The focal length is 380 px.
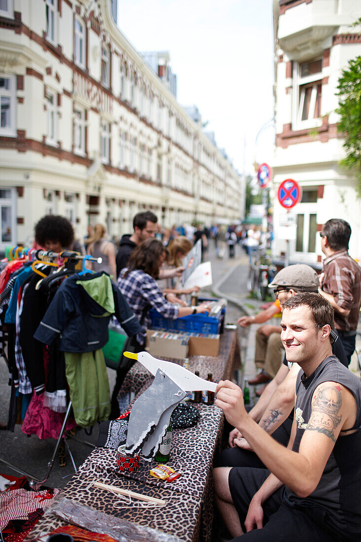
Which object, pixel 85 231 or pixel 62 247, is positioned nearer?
pixel 62 247

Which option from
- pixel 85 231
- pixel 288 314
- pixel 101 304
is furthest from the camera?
pixel 85 231

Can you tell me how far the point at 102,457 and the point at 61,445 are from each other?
150 centimetres

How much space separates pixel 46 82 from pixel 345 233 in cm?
1229

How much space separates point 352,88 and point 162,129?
2319cm

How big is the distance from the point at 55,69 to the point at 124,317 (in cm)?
1285

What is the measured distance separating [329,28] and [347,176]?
3.57 meters

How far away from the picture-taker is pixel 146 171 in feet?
82.3

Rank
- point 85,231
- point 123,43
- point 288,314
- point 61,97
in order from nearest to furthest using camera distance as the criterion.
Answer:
point 288,314
point 61,97
point 85,231
point 123,43

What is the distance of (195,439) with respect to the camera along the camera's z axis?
90.1 inches

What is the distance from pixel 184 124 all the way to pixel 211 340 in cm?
3478

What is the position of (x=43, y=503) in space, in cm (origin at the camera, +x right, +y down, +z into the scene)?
(-86, 146, 240)

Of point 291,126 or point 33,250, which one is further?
point 291,126

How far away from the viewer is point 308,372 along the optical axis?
1.87 metres

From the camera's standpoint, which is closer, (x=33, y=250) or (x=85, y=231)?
(x=33, y=250)

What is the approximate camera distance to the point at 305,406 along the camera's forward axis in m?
1.80

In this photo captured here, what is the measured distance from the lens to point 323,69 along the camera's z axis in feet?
32.2

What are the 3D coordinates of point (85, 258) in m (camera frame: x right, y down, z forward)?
(-0.83, -0.11, 3.34)

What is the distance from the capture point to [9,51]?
11.1m

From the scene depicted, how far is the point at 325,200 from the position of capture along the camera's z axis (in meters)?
10.2

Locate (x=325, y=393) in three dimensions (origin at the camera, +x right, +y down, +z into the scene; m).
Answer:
(0.63, 0.53, 1.67)

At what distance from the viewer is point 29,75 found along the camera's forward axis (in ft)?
38.5

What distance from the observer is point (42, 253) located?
3.65 meters
